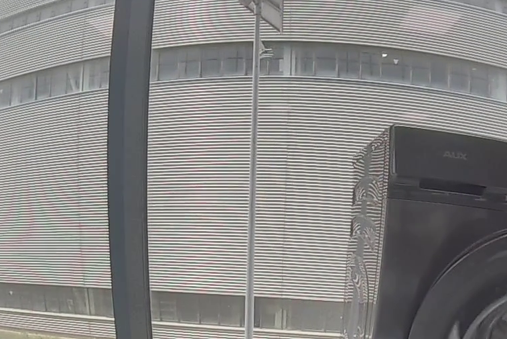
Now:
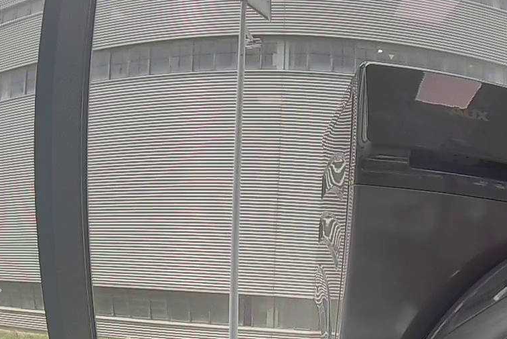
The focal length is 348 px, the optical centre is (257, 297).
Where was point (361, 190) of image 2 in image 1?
[389, 204]
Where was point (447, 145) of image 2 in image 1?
[441, 175]
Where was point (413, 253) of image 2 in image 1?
[421, 239]
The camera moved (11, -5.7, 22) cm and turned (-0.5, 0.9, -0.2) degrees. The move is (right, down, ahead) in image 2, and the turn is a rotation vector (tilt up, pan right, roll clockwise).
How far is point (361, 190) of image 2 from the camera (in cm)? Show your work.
In image 1: (389, 204)
Lens distortion: too large to triangulate
Depth ≈ 31.8 cm
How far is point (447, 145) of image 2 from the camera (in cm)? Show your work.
In image 1: (441, 175)
Lens distortion: too large to triangulate
Depth ≈ 28.9 cm
